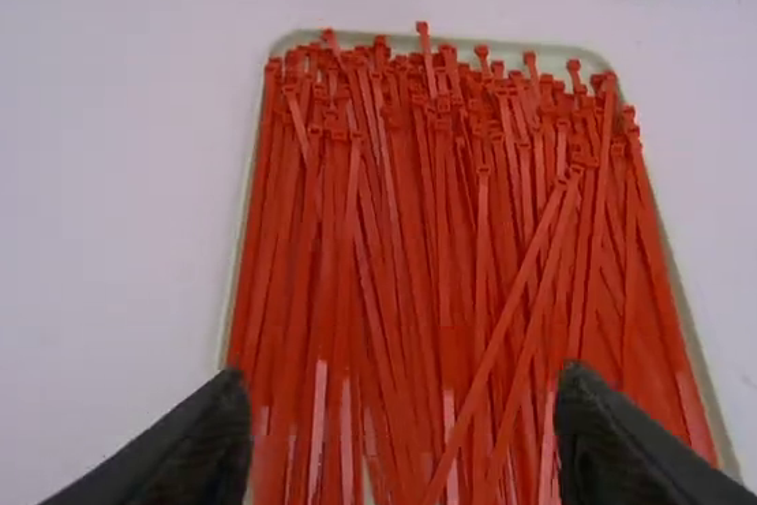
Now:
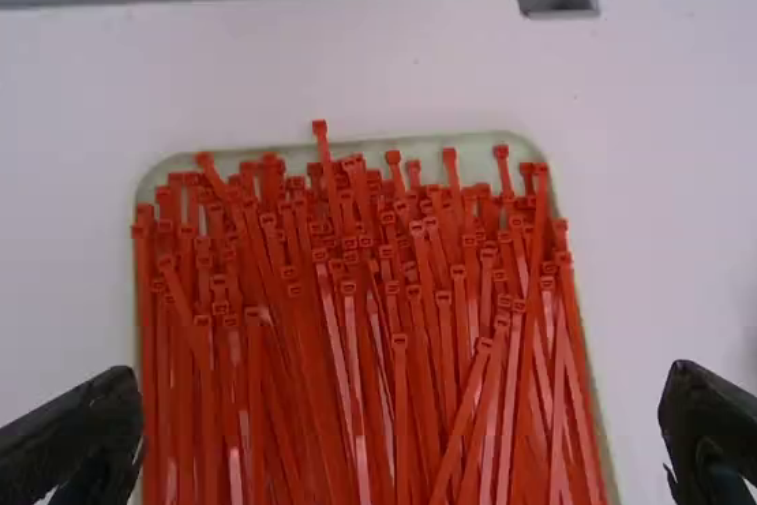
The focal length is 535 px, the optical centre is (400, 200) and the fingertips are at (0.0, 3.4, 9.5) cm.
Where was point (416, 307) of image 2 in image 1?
[499, 149]
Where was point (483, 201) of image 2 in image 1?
[558, 91]
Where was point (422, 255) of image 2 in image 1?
[505, 114]
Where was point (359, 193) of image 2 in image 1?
[452, 70]
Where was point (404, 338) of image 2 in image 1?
[487, 168]
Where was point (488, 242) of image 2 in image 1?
[563, 118]
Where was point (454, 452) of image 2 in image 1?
[531, 262]
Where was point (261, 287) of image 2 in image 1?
[365, 122]
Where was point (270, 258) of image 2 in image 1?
[375, 104]
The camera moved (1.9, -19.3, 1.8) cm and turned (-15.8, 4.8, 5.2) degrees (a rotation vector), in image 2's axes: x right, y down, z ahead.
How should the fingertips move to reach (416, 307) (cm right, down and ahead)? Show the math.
Match in image 1: (499, 149)
Lens distortion: small
With the camera's turn undone = (499, 149) rotated by (15.8, -4.8, -5.2) degrees = (446, -14)
Disparity in y = -14 - 307 = -321 px
Pixels from centre = -14 - 200 = -214 px
Depth = (focal length · move down - pixels from centre · move ahead) / disparity = (535 · (-19.3) - (-214) · 1.8) / (-321) = (-10325.5 - (-385.2)) / (-321) = -9940.3 / (-321) = 31.0 cm
Right of the camera = (x - centre x) · depth / focal length = (416 - 400) · 31.0 / 535 = 0.9 cm
Down from the camera = (y - centre y) · depth / focal length = (307 - 200) · 31.0 / 535 = 6.2 cm
Offset = (right, down, depth) - fingertips = (0.9, 6.2, 31.0) - (0.0, 3.4, 9.5) = (0.9, 2.8, 21.5) cm
Is that point where the fingertips would close? no
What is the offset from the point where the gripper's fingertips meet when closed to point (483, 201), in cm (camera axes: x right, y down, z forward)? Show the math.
Match in image 1: (558, 91)
Lens distortion: small
With the camera's turn undone = (558, 91) rotated by (15.8, -4.8, -5.2) degrees = (506, -86)
Disparity in y = -86 - 201 = -287 px
Pixels from centre = -86 - 200 = -286 px
Depth = (focal length · move down - pixels from centre · move ahead) / disparity = (535 · (-19.3) - (-286) · 1.8) / (-287) = (-10325.5 - (-514.8)) / (-287) = -9810.7 / (-287) = 34.2 cm
Right of the camera = (x - centre x) · depth / focal length = (483 - 400) · 34.2 / 535 = 5.3 cm
Down from the camera = (y - centre y) · depth / focal length = (201 - 200) · 34.2 / 535 = 0.1 cm
Offset = (right, down, depth) - fingertips = (5.3, 0.1, 34.2) - (0.0, 3.4, 9.5) = (5.3, -3.3, 24.7) cm
Is that point where the fingertips would close? no
